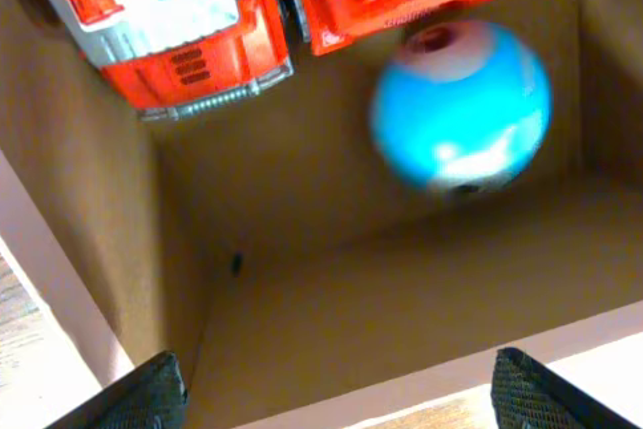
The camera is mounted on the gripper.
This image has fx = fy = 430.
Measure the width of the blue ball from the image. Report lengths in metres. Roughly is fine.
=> Around 0.06 m
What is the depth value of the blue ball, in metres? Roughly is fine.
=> Around 0.14 m
